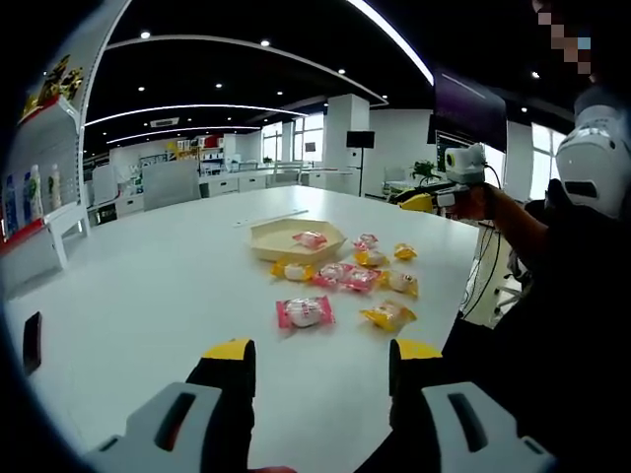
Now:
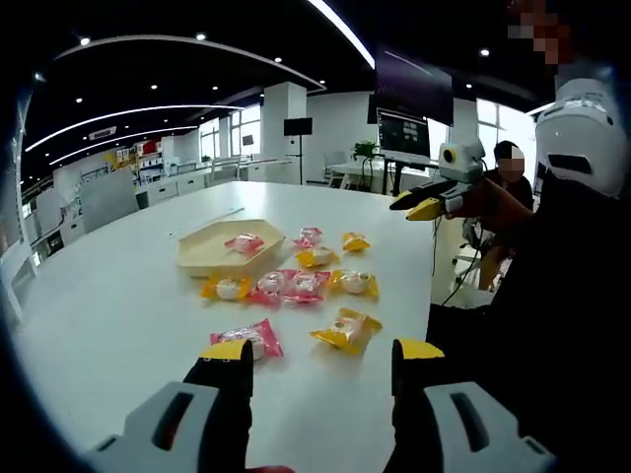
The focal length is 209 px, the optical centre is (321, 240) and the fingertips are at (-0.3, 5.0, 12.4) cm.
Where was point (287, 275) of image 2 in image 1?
[345, 268]
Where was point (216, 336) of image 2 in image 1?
[282, 302]
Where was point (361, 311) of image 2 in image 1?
[401, 304]
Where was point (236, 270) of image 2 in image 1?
[302, 258]
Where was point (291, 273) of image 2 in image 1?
[348, 267]
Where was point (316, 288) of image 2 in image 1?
[368, 281]
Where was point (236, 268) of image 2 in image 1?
[303, 256]
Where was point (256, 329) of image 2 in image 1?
[317, 301]
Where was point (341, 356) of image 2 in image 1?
[381, 332]
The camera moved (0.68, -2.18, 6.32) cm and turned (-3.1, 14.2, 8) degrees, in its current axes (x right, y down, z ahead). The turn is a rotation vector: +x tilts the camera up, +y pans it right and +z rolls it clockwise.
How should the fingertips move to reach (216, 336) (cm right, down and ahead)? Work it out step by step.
Same point in image 1: (282, 302)
Lens distortion: too large to triangulate
Depth ≈ 17.7 cm
Right of the camera ≈ -10.7 cm
Down from the camera ≈ 9.8 cm
From the fingertips = (right, down, depth) - fingertips = (-10.7, 9.8, 17.7) - (-0.3, 5.0, 12.4) = (-10.4, 4.8, 5.3) cm
If I closed now, would that point be between the fingertips? no
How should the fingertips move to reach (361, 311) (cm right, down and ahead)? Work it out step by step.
Same point in image 1: (401, 304)
Lens distortion: small
With the camera's turn undone = (401, 304) rotated by (3.1, -14.2, -8) degrees = (352, 281)
Shift in y = 281 - 311 = -30 px
Pixels from centre = 281 - 240 = 41 px
Depth = (focal length × move down - pixels from centre × move ahead) / shift = (209 × (-2.18) - 41 × 6.32) / (-30) = (-455.62 - 259.12) / (-30) = -714.74 / (-30) = 23.8 cm
Right of the camera ≈ 4.8 cm
Down from the camera ≈ 8.5 cm
From the fingertips = (right, down, depth) - fingertips = (4.8, 8.5, 23.8) - (-0.3, 5.0, 12.4) = (5.1, 3.5, 11.4) cm
If I closed now, would that point be between the fingertips? no
